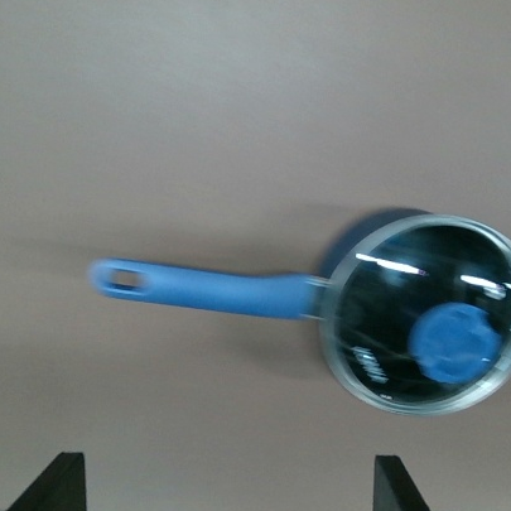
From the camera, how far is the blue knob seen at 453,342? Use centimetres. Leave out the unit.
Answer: 34.7
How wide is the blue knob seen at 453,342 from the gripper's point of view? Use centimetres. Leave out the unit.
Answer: 5.6
